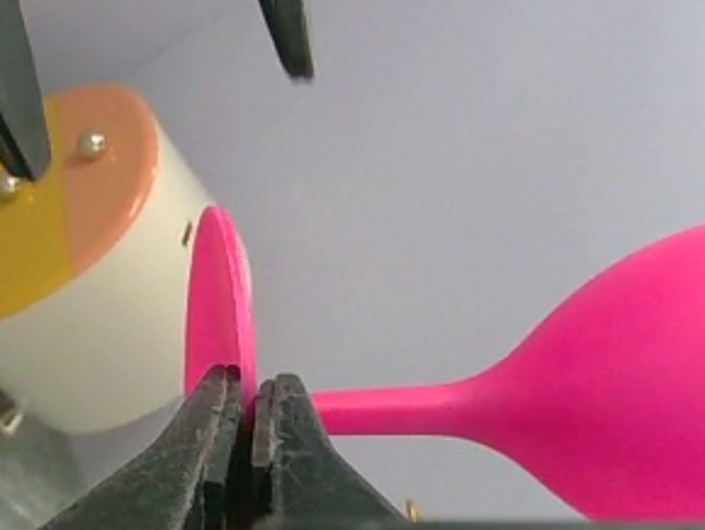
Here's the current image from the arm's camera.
Find the distance between pixel <256, 188> and the camera. In cm, please. Tell me briefly.
Roughly 90.7 cm from the viewpoint.
Quick check: how far is pixel <397, 127> from pixel <365, 69>, in cm? Answer in a sentence.
That's roughly 6.6 cm.
between pixel <667, 378> and pixel <397, 127> which is further from camera
Answer in a sentence.
I think pixel <397, 127>.
What's the depth to pixel <385, 147>, in cm? Answer in a sentence.
I'd say 88.3 cm.
